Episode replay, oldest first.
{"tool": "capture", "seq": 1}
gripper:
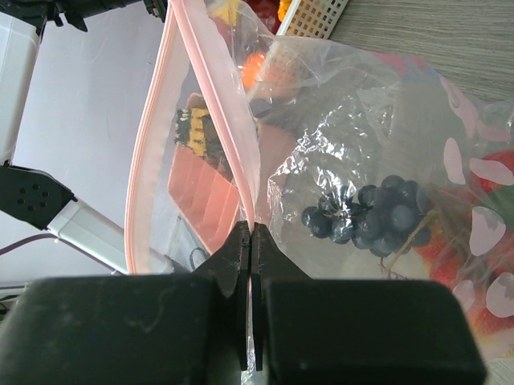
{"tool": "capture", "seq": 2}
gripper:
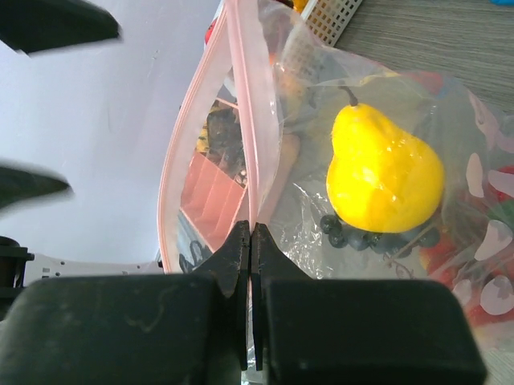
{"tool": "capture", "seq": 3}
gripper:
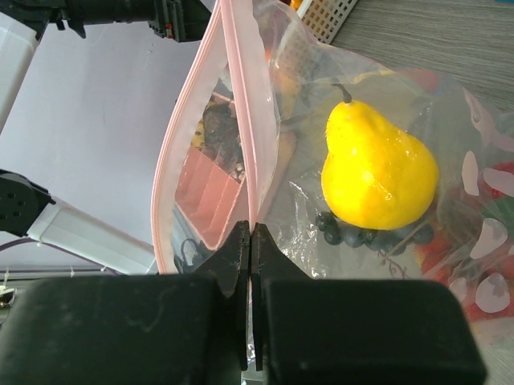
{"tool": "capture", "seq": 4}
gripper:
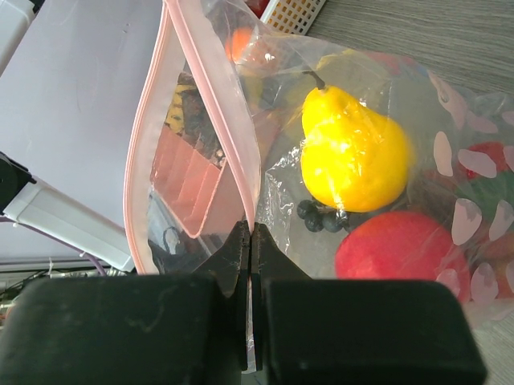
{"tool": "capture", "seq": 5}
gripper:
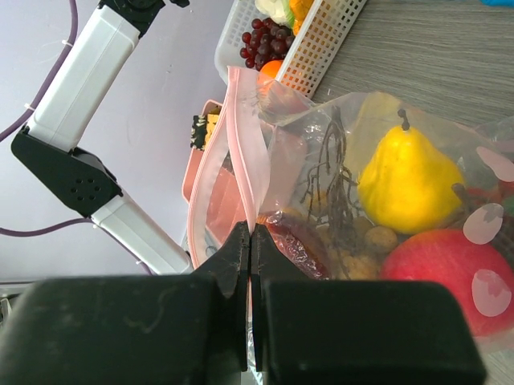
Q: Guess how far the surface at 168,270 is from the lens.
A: About 52.2cm
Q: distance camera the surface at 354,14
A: About 46.0cm
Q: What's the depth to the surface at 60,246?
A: About 75.6cm
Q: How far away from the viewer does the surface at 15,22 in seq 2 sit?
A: About 16.0cm
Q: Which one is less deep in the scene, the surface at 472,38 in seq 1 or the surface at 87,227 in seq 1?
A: The surface at 472,38 in seq 1
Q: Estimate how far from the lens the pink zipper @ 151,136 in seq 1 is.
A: About 12.4cm
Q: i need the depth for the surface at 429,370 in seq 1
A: About 2.9cm
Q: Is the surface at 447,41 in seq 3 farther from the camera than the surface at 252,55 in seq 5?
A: No
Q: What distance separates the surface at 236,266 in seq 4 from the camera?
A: About 9.0cm
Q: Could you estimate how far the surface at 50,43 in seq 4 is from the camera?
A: About 55.5cm
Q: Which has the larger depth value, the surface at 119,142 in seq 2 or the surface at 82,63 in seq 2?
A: The surface at 119,142 in seq 2
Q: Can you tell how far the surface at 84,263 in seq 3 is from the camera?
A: About 76.4cm
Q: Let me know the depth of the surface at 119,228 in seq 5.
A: About 45.5cm
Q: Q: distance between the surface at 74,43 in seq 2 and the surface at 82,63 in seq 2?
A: About 50.1cm
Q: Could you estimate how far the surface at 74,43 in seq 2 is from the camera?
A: About 17.1cm
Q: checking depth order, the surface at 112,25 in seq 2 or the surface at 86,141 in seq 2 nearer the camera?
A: The surface at 112,25 in seq 2
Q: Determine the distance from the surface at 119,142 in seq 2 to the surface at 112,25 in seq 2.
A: About 57.9cm
